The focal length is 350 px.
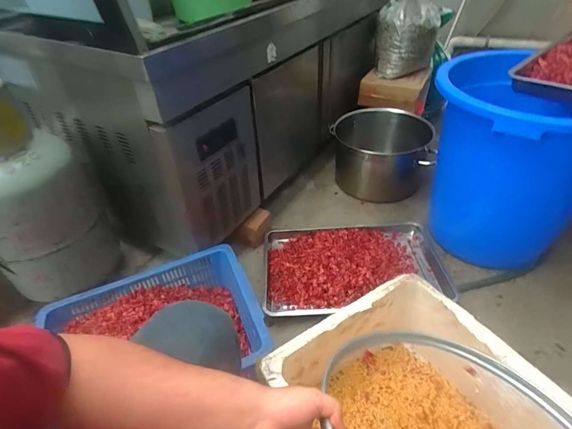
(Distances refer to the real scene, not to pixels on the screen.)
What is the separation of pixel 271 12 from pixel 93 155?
2.299ft

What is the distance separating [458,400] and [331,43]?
1315 mm

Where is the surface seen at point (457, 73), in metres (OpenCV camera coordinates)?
(0.562, -0.460, 1.128)

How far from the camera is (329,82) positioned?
66.29 inches

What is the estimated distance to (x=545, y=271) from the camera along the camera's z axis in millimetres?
1174

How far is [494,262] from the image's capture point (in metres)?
1.178

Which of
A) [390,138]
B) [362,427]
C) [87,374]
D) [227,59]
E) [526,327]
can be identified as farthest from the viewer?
[390,138]

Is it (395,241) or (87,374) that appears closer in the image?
(87,374)

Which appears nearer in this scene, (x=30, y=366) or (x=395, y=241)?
(x=30, y=366)

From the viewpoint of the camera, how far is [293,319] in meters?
1.036

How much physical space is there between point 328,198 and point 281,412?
117.9cm

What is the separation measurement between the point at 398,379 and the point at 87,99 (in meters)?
1.143

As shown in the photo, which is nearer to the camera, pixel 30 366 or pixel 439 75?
pixel 30 366

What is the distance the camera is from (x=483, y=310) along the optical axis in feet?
3.507

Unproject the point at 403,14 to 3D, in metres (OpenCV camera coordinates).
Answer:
(0.537, -0.914, 1.579)

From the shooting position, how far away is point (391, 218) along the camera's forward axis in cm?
141.7

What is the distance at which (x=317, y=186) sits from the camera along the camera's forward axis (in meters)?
1.579

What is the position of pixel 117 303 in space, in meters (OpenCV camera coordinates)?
(-0.467, 0.246, 0.960)

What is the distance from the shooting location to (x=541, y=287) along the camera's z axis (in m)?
1.123

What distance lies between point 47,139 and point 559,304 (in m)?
1.529

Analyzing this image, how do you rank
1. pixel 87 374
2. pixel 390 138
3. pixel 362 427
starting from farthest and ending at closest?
pixel 390 138
pixel 362 427
pixel 87 374

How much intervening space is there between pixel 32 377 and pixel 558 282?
1401 mm

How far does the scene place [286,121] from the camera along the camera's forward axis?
149.0 cm
